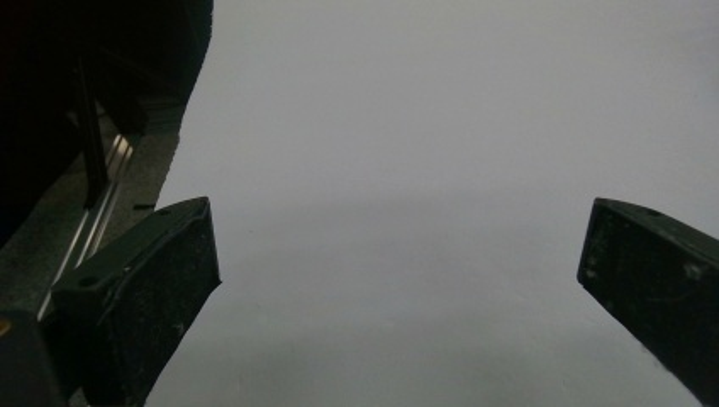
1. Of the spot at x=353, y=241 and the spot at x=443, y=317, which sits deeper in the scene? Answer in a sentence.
As for the spot at x=353, y=241 and the spot at x=443, y=317, the farther away is the spot at x=353, y=241.
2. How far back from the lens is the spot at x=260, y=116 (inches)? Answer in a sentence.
The z-distance from the camera to the spot at x=260, y=116 is 8.4 in.
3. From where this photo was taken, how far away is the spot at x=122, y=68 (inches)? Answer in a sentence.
Relative to the camera, the spot at x=122, y=68 sits at a depth of 39.7 in.
